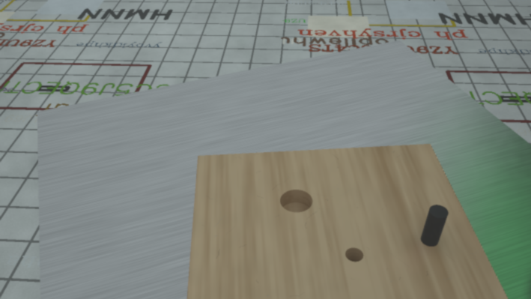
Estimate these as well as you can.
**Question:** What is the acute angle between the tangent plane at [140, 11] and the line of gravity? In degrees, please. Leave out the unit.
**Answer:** 90

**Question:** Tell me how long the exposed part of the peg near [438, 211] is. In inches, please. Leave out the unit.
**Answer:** 0.8

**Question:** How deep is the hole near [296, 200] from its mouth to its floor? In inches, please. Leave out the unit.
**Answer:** 0.4

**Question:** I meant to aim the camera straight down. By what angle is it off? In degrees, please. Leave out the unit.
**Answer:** 52

